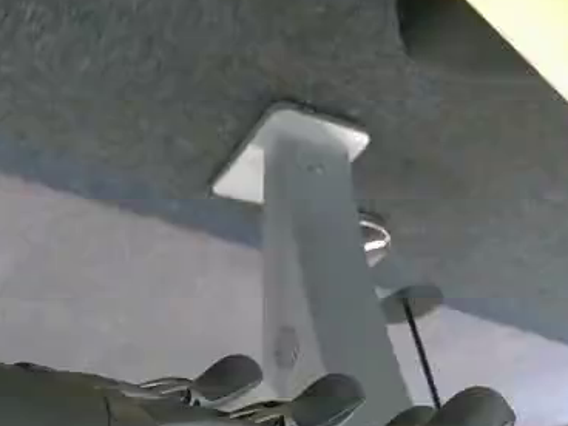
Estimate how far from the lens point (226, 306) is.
2.261 metres.

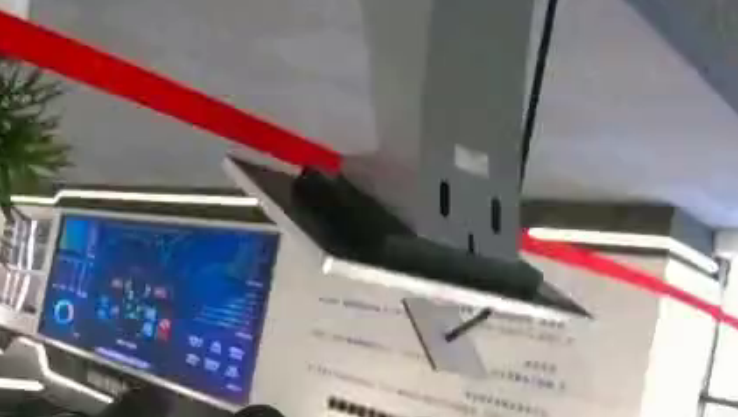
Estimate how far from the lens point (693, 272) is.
4.708 metres.

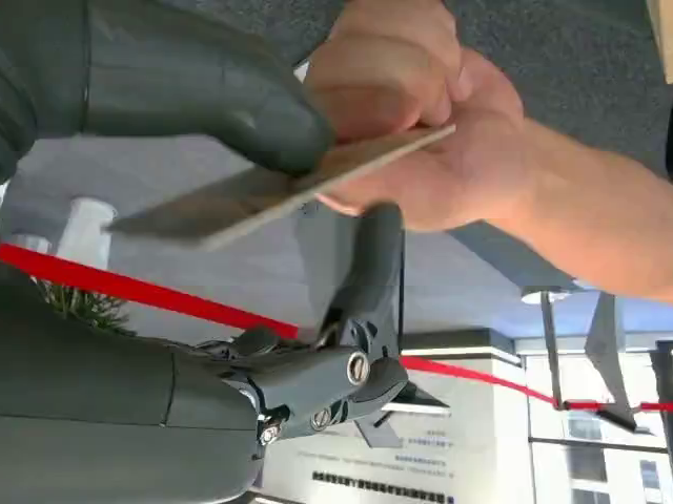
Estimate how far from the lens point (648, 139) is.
1.758 metres.

